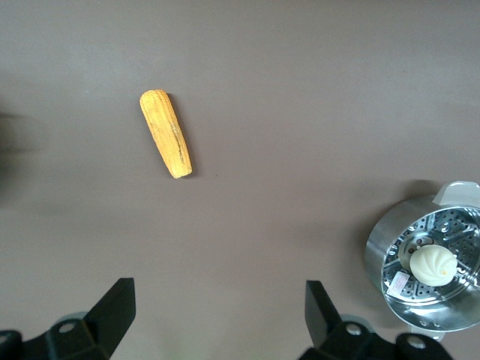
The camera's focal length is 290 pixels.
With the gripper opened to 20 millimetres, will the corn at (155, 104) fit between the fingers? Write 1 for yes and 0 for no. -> 0
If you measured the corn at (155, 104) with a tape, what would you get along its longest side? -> about 151 millimetres
